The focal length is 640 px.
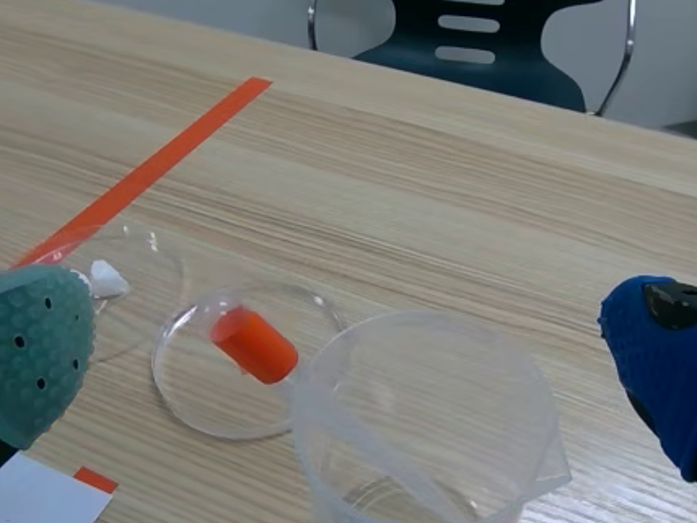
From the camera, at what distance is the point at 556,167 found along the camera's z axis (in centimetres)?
42.9

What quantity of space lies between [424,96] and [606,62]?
3.214 feet

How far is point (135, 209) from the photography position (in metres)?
0.397

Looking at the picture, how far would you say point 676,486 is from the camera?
0.258 meters

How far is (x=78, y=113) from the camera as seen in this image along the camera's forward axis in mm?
478

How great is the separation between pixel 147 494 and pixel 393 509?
10.0cm

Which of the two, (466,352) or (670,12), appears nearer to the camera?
(466,352)

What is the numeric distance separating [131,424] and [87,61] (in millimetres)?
358

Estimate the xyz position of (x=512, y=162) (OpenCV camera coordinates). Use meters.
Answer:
(0.113, -0.068, 0.433)

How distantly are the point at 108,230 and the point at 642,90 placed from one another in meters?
1.604

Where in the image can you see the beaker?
(422, 474)

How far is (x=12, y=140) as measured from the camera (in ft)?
1.480

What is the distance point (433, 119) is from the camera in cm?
47.2

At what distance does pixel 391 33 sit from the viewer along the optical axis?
1.249 metres

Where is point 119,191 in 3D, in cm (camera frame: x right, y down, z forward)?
(-14.1, -4.3, 41.0)

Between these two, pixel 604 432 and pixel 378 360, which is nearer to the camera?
pixel 378 360

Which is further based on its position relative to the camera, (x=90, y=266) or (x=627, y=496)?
(x=90, y=266)

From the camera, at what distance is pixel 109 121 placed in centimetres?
46.9
